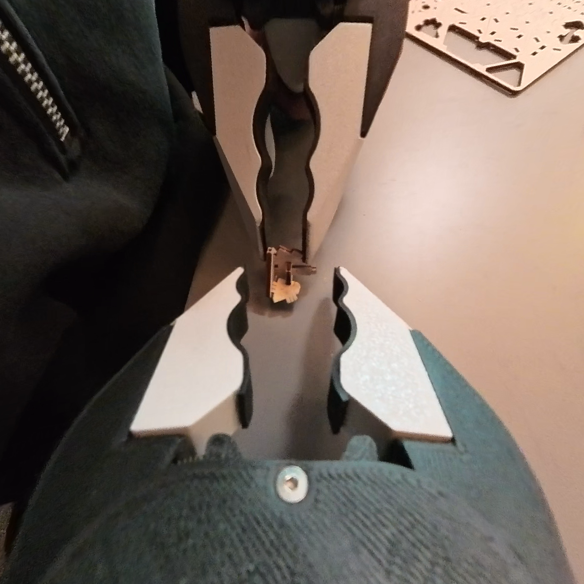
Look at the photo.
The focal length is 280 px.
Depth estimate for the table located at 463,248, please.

~6.6 inches

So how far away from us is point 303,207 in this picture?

~7.5 inches

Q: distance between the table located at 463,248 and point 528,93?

~5.9 inches

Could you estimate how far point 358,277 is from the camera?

~6.6 inches

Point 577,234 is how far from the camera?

~6.5 inches

